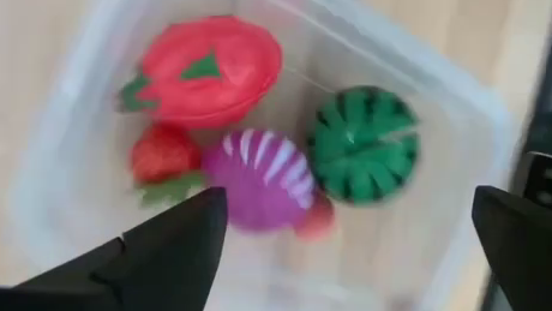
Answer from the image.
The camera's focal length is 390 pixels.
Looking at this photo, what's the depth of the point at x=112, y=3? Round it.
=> The depth is 19 centimeters.
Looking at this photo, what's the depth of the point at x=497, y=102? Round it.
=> The depth is 27 centimeters.
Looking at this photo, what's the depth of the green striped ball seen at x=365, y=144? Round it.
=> The depth is 18 centimeters.
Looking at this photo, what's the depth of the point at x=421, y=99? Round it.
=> The depth is 25 centimeters.
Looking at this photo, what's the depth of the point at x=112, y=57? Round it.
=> The depth is 20 centimeters.
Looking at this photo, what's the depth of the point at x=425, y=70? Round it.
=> The depth is 24 centimeters.
